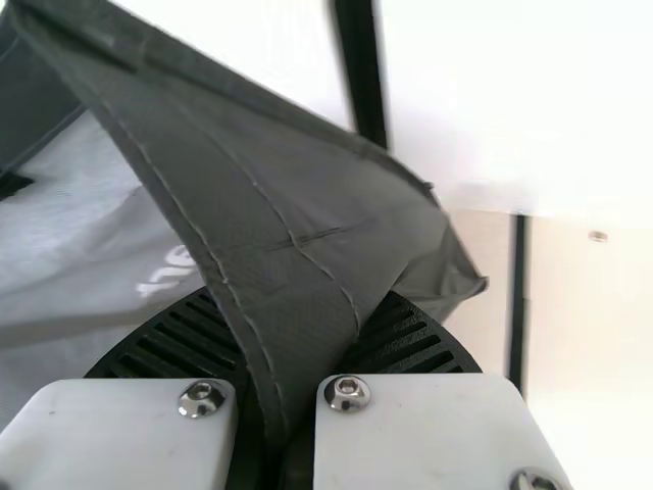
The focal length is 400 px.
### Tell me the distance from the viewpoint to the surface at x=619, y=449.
0.386 metres

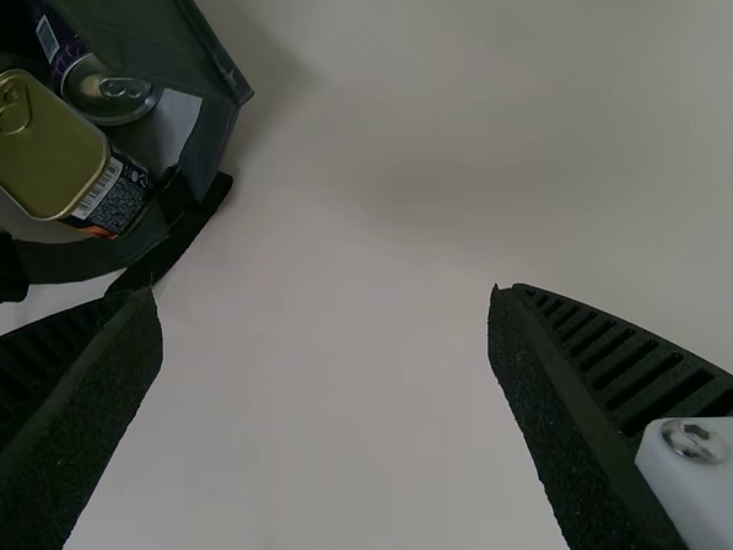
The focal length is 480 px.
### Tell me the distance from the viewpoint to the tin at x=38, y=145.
0.251 metres

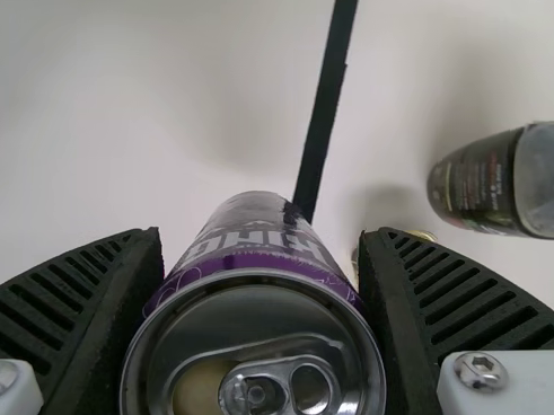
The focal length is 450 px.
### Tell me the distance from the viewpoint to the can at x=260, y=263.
0.091 metres

